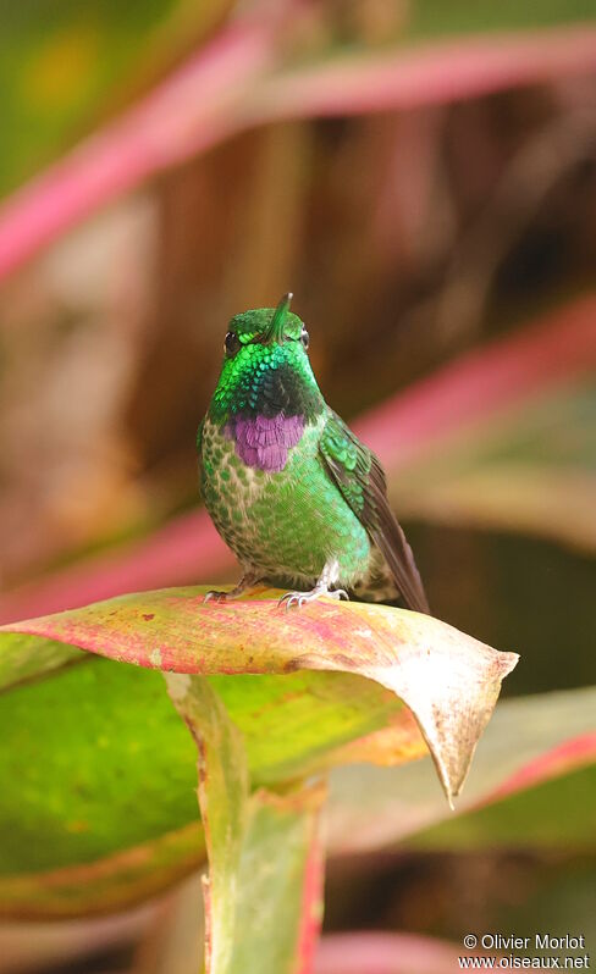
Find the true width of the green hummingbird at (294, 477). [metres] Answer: 0.038 metres.
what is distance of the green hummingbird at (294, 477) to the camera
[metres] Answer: 0.398 metres.
